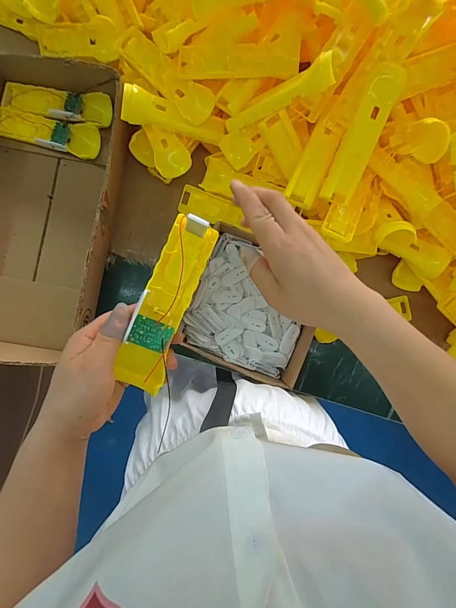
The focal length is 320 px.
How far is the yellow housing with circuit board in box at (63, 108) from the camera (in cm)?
50.5
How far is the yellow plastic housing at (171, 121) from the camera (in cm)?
47.2
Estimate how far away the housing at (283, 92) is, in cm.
42.4
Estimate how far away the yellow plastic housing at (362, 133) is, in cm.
40.9
